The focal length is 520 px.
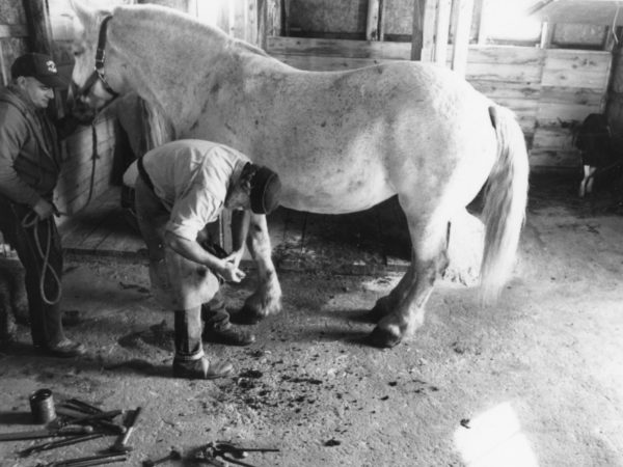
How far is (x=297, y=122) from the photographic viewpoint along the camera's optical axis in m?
3.52

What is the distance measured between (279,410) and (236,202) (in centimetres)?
124

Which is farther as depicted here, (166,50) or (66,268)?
(66,268)

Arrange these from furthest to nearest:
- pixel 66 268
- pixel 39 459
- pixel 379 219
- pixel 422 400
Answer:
pixel 379 219, pixel 66 268, pixel 422 400, pixel 39 459

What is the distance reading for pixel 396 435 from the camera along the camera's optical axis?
2875 mm

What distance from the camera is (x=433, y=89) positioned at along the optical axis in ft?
11.0

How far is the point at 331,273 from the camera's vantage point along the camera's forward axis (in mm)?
4770

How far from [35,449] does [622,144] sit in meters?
7.71

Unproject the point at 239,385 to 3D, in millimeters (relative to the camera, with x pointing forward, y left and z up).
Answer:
(3242, 450, -948)

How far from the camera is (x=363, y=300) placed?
4391 millimetres

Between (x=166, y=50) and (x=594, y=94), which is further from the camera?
(x=594, y=94)

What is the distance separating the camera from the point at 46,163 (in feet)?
10.5

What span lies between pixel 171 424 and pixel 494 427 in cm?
182

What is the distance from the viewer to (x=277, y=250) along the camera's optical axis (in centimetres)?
508

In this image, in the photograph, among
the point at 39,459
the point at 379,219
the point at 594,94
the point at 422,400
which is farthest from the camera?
the point at 594,94

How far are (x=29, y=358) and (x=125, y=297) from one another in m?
0.95

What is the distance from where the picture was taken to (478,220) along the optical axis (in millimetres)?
5082

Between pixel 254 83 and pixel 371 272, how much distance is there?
2041mm

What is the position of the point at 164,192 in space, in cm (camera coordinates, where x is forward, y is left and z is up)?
(297, 84, 23)

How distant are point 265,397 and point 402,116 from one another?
1.96 meters

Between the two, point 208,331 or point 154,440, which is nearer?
point 154,440

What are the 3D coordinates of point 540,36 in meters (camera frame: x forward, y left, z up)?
(8.02, -3.53, 3.03)

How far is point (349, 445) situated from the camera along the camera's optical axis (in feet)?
9.13
